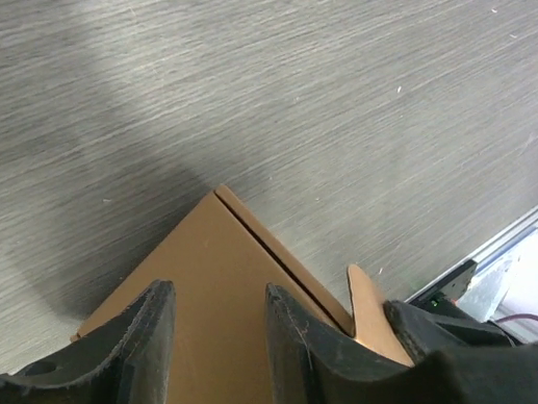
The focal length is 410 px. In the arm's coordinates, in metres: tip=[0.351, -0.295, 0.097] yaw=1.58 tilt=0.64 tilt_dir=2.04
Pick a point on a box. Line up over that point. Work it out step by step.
Box: pixel (221, 258)
Going straight down, the gripper lands at: (130, 197)
Gap right in the image ≈ 0.019 m
Gap up in the image ≈ -0.012 m
Image right, in the arm's axes = (cos(yaw), sin(yaw)) = (cos(1.58), sin(1.58)) = (-0.009, 1.000)
Image up, in the arm's axes = (-sin(yaw), cos(yaw)) = (-1.000, -0.009)
Move = gap right × image right + gap up × image up = 0.019 × (-0.009, 1.000) + (-0.012) × (-1.000, -0.009) = (0.012, 0.019) m
Target = tip + move = (0.351, -0.295) + (0.012, 0.019) = (0.363, -0.276) m
Distance to move = √(0.012² + 0.019²) = 0.022 m
Lined up before the move (within 0.02 m)? 0.022 ≥ 0.02, so no
